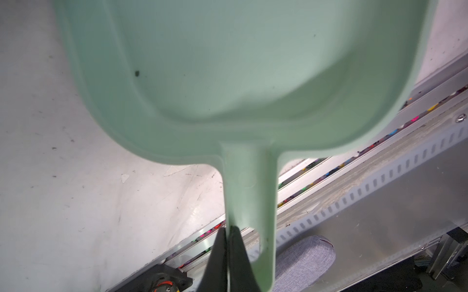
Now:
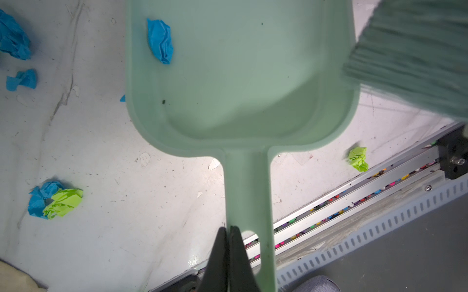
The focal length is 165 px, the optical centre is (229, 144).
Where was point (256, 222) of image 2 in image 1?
moved
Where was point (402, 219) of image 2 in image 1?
[414, 162]
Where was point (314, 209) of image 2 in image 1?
[307, 168]
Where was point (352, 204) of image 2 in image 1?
[358, 154]
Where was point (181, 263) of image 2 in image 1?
[137, 258]
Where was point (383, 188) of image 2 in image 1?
[401, 127]
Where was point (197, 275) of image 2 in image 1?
[164, 263]
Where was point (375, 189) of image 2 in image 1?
[392, 129]
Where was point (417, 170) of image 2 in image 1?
[452, 94]
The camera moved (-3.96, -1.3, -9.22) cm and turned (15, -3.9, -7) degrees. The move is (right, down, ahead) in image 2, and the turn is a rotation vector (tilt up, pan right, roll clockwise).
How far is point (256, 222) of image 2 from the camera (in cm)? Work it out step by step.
Match in image 1: it moved, so can't triangulate
Depth by eye ≈ 9.3 cm
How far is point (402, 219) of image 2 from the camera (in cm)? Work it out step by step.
Match in image 1: (414, 162)
Lens distortion: small
With the camera's turn undone = (414, 162) rotated by (-15, 3.9, 7) degrees = (454, 240)
Parallax in x = 454 - 402 = 52 px
Pixels from centre = 454 - 229 = 225 px
Depth = (focal length * move right - pixels from centre * move ahead) / parallax = (165 * (-3.96) - 225 * (-9.22)) / 52 = (-653.4 - (-2074.5)) / 52 = 1421.1 / 52 = 27.3 cm
